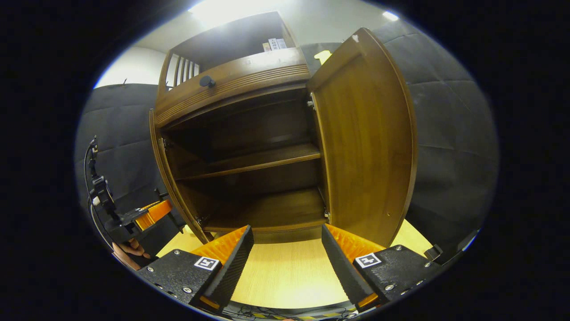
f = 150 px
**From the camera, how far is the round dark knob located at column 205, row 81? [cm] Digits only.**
29.7

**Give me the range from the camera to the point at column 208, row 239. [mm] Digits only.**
493

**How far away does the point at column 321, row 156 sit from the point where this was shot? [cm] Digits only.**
38.3

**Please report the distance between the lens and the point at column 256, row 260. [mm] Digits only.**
410

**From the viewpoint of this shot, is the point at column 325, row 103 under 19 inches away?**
yep

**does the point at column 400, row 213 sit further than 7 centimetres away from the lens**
yep

